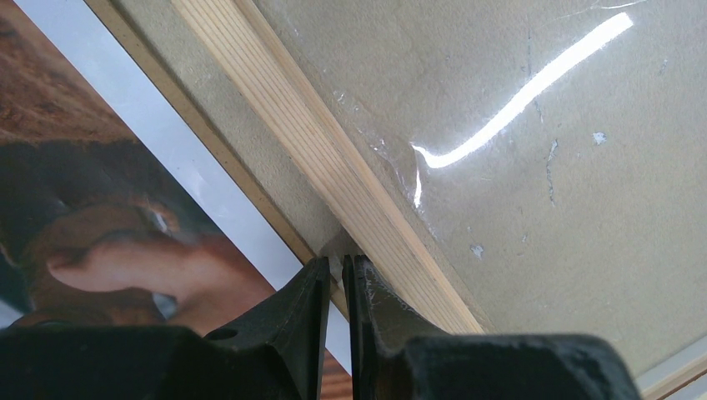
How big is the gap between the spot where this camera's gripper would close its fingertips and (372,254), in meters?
0.021

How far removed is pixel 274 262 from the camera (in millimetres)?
148

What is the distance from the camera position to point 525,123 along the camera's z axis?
0.147m

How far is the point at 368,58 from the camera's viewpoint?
5.13 inches

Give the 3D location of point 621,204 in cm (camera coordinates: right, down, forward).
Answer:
(12.4, 0.0, 16.7)

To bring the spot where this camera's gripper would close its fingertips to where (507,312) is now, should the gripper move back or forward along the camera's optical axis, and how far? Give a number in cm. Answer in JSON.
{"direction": "forward", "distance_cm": 2.9}

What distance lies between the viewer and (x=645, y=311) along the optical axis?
0.191 m

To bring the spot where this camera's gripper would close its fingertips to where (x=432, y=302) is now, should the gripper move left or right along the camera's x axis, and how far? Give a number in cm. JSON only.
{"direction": "right", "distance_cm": 3.8}

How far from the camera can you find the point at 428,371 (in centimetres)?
3.0

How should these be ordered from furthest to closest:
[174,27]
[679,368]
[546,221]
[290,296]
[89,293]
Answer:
[679,368] > [546,221] > [89,293] > [174,27] > [290,296]

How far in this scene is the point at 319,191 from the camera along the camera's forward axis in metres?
0.121

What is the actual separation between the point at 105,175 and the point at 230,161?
4.4cm

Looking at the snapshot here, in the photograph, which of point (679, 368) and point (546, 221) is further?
point (679, 368)

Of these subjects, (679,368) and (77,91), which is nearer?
(77,91)

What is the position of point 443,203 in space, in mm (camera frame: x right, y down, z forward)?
(36, 0, 153)

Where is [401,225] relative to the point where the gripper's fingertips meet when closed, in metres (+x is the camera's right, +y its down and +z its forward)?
(0.024, -0.016, -0.007)

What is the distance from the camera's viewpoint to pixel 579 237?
0.555 ft

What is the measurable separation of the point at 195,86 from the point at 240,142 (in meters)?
0.024

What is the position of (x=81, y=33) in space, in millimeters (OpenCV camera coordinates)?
(-88, -54, 112)

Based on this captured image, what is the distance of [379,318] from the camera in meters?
0.081

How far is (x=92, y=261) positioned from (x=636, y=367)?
280 mm

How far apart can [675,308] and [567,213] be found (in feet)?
0.321

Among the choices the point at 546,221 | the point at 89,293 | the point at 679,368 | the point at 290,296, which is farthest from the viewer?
the point at 679,368

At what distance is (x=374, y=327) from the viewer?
75 mm

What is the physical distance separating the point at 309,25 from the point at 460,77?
5.9 cm

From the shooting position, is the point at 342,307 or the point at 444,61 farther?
the point at 342,307

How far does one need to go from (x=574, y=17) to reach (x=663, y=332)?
7.04 inches
